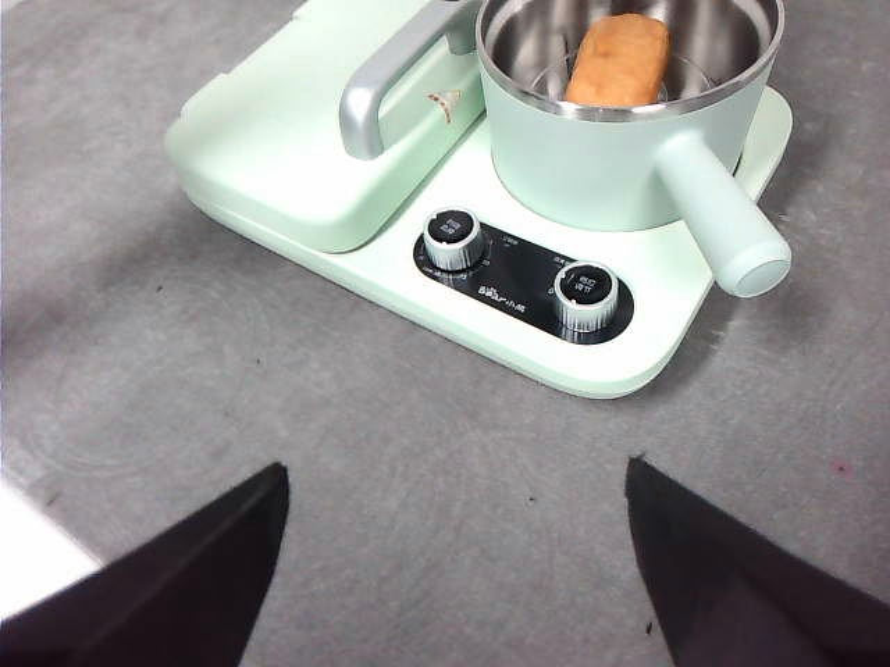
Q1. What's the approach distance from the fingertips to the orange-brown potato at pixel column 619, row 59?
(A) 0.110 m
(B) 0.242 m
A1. B

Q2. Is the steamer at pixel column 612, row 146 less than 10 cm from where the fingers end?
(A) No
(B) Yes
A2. A

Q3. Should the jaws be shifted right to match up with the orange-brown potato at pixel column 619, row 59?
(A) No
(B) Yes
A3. B

